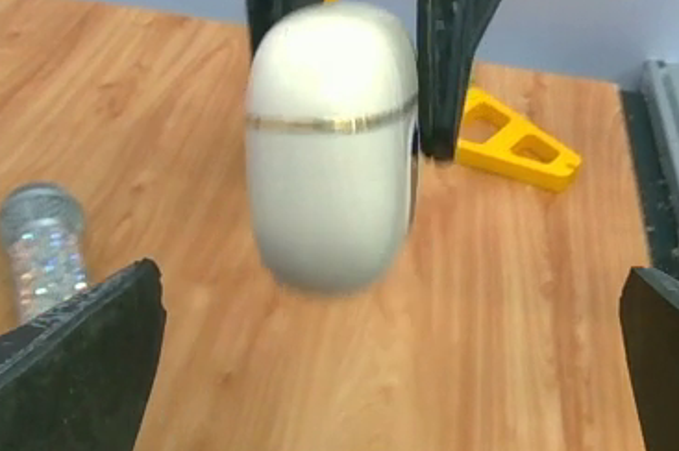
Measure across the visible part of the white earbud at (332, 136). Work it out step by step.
True span ~ 4.2 cm
Opposite edges: (332, 4), (332, 292)
Span in pixels = 292 - 4 = 288 px
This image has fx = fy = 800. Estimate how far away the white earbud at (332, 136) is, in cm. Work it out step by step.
Distance = focal length * true span / span in pixels = 800 * 4.2 / 288 = 11.7 cm
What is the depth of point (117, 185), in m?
0.57
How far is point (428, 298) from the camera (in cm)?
51.9
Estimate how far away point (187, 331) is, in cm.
47.4
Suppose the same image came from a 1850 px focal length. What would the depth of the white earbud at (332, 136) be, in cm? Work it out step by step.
Distance = focal length * true span / span in pixels = 1850 * 4.2 / 288 = 27.0 cm
